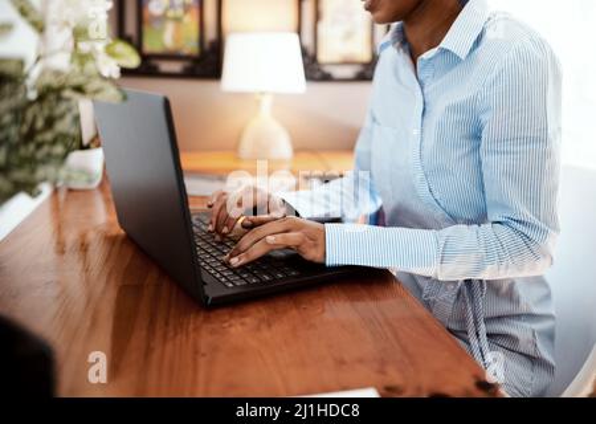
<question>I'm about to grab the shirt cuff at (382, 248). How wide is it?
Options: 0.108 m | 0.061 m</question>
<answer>0.061 m</answer>
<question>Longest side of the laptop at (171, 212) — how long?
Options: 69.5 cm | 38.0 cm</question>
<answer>38.0 cm</answer>
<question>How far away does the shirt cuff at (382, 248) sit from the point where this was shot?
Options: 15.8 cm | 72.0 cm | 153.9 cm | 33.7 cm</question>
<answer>153.9 cm</answer>
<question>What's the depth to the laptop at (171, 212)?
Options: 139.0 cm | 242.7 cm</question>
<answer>139.0 cm</answer>
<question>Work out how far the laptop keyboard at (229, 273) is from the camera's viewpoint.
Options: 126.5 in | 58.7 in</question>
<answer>58.7 in</answer>
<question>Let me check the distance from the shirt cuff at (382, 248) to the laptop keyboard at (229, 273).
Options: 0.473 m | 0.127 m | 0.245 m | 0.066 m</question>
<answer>0.245 m</answer>
